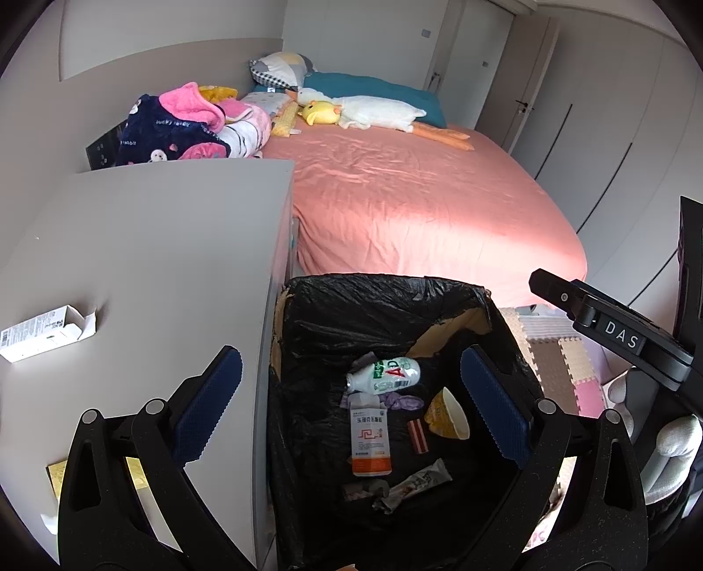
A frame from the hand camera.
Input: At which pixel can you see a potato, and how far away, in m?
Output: Not in this picture
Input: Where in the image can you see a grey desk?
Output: (x=154, y=246)
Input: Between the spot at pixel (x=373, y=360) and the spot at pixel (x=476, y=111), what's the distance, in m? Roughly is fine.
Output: 4.38 m
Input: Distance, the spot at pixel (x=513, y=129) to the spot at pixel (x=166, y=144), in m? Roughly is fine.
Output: 2.81 m
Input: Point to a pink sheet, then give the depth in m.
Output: (x=418, y=207), 0.90 m
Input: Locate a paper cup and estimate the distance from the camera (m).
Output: (x=448, y=415), 0.41 m
